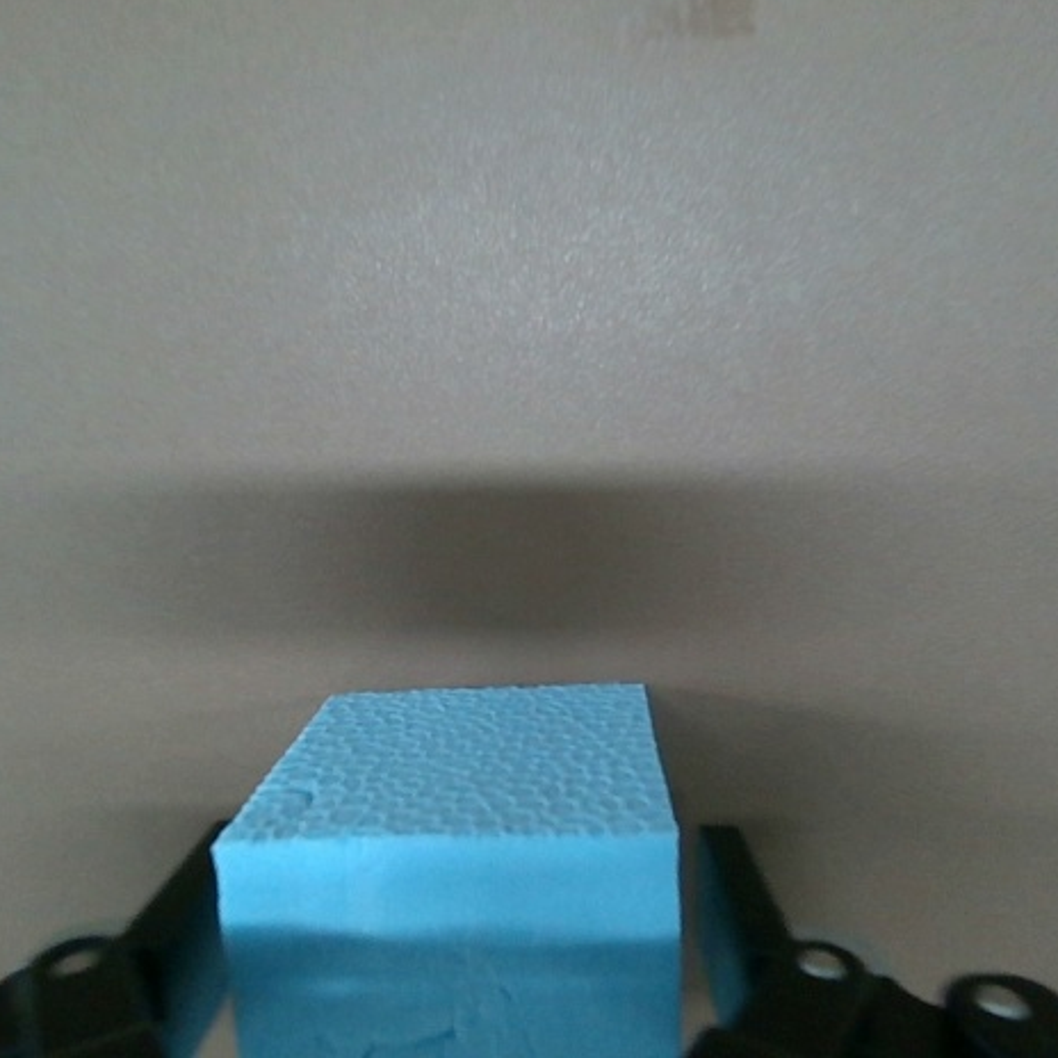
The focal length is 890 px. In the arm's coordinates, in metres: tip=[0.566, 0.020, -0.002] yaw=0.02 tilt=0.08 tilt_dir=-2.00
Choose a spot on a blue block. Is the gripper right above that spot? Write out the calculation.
Blue block: at (448, 876)
Spot straight below the gripper: (479, 848)
Offset right in the picture ≈ 0.003 m
Offset up in the picture ≈ 0.026 m (measured in the arm's xy plane; from this camera angle, the point appears below the landing spot)
Picture right, in the arm's axes = (cos(yaw), sin(yaw)) = (cos(0.02), sin(0.02)) = (1.000, 0.020)
Picture up, in the arm's axes = (-sin(yaw), cos(yaw)) = (-0.020, 1.000)
Move = offset right × picture right + offset up × picture up = 0.003 × (1.000, 0.020) + 0.026 × (-0.020, 1.000) = (0.002, 0.026) m
Goal = tip + move = (0.566, 0.020) + (0.002, 0.026) = (0.568, 0.046) m
Distance to move = √(0.002² + 0.026²) = 0.026 m
Lined up (within 0.02 m)? 0.026 ≥ 0.02, so no
